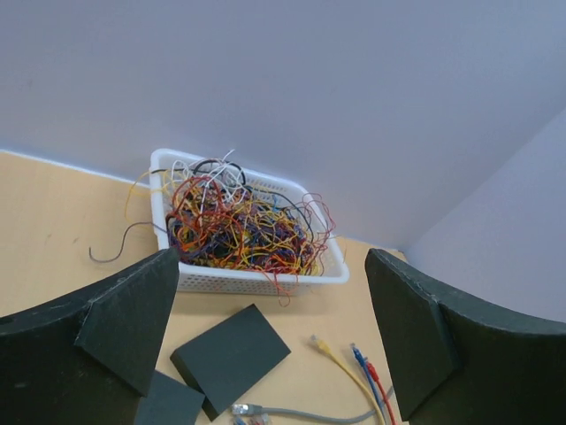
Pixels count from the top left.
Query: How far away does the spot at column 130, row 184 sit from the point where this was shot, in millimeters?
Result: 644 millimeters.
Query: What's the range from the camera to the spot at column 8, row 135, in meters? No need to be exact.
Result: 0.54 meters.
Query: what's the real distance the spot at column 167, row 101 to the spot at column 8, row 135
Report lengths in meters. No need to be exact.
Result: 0.25 meters.
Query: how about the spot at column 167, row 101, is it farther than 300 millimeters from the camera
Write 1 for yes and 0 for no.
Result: 1
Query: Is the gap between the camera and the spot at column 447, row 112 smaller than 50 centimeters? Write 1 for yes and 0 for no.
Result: 0
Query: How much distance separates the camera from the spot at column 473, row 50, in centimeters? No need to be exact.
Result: 61 centimeters.
